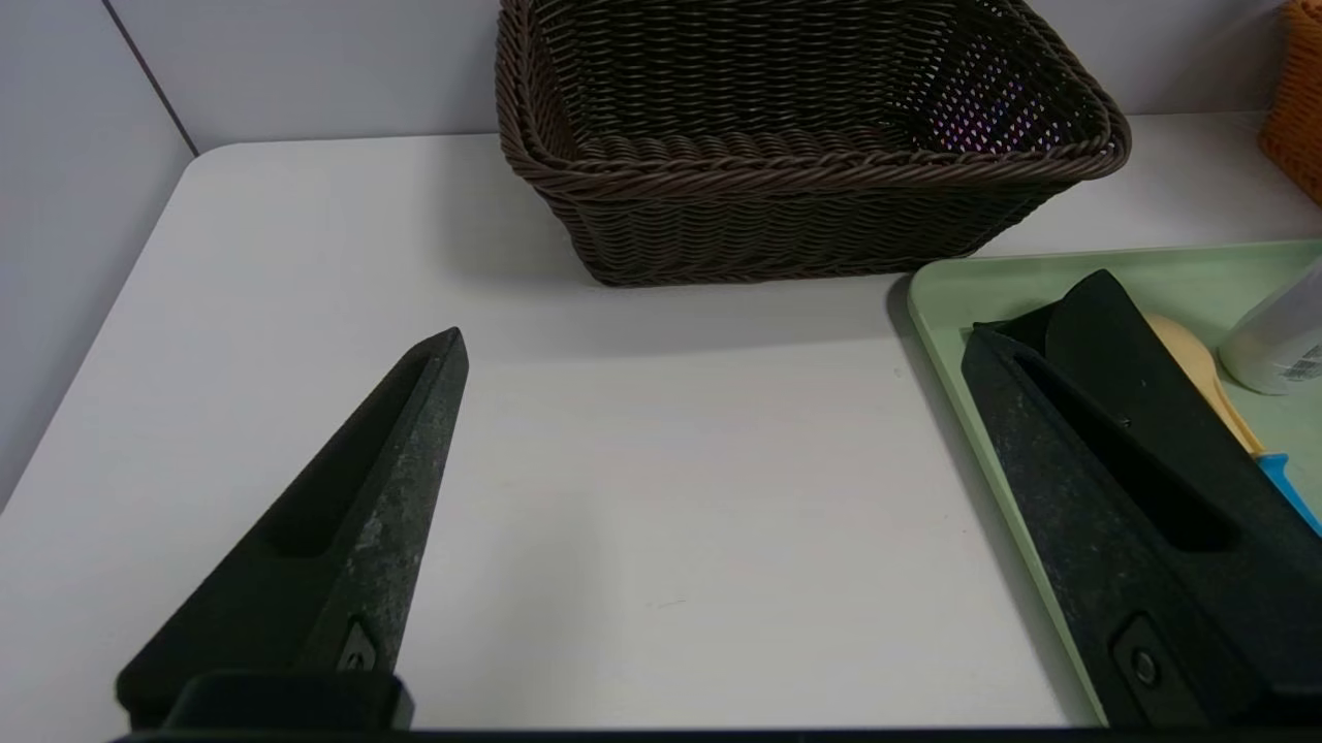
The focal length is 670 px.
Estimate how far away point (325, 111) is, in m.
0.44
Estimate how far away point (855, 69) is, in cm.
43.6
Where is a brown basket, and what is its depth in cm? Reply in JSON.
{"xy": [750, 140], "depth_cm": 44.7}
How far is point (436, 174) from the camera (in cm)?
43.4
